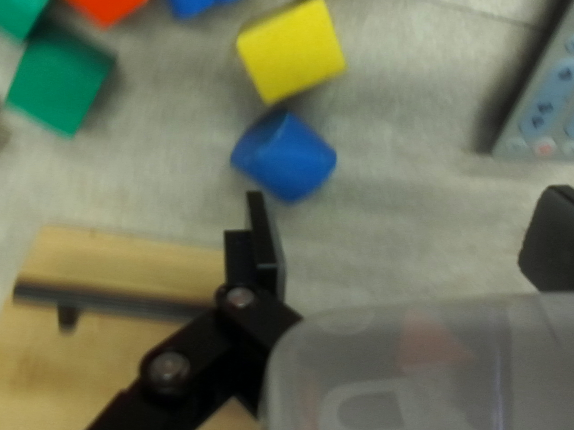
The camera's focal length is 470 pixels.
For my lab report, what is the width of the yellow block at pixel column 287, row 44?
Maybe 4.1 cm.
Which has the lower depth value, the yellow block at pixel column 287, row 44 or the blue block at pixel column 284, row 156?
The yellow block is in front.
